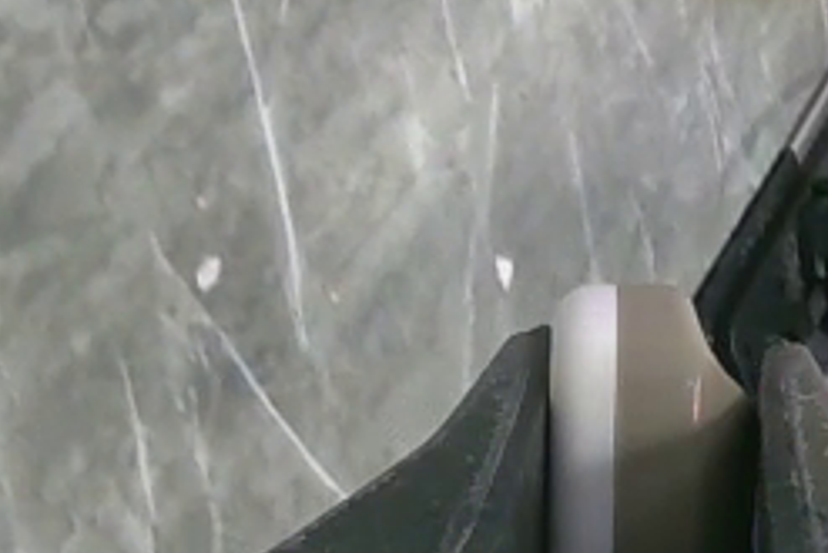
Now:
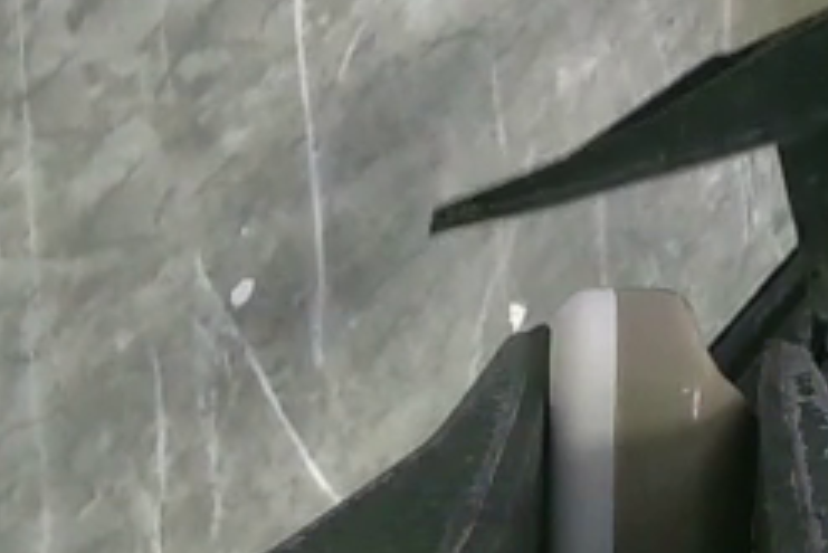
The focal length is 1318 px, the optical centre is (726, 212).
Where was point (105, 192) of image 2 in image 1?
[35, 170]
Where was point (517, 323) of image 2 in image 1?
[507, 285]
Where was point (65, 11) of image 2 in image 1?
out of view
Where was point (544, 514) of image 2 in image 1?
on the gripper
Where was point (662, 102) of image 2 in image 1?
moved
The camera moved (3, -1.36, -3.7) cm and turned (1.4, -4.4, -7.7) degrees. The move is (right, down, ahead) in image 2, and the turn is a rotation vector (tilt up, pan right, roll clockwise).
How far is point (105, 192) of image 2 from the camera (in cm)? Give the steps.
In image 1: (35, 170)
Lens distortion: small
Corrected for the turn = (35, 170) rotated by (-1.4, 4.4, 7.7) degrees = (169, 121)
Shift in y = 121 - 192 = -71 px
Pixels from centre = 121 - 212 = -91 px
Depth = (focal length · move down - pixels from centre · move ahead) / shift = (1318 · (-1.36) - (-91) · (-3.7)) / (-71) = (-1792.48 - 336.7) / (-71) = -2129.18 / (-71) = 30.0 cm
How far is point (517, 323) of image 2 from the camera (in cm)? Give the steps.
In image 1: (507, 285)
Lens distortion: small
Corrected for the turn = (507, 285) rotated by (-1.4, 4.4, 7.7) degrees = (600, 293)
Shift in x = 600 - 517 = 83 px
Pixels from centre = 600 - 726 = -126 px
Depth = (focal length · move right - pixels from centre · move ahead) / shift = (1318 · 3 - (-126) · (-3.7)) / 83 = (3954 - 466.2) / 83 = 3487.8 / 83 = 42.0 cm
